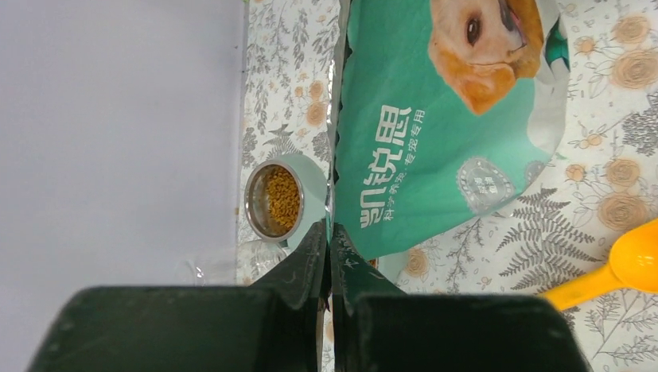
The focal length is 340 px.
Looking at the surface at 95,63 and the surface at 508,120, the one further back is the surface at 95,63.
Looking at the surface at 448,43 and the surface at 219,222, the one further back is the surface at 219,222.
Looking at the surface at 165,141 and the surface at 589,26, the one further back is the surface at 165,141.
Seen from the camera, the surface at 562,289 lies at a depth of 34.9 centimeters.
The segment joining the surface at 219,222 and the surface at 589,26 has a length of 64.1 centimeters.
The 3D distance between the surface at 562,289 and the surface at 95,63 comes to 66.3 centimeters.
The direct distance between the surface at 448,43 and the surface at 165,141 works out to 53.5 centimeters.
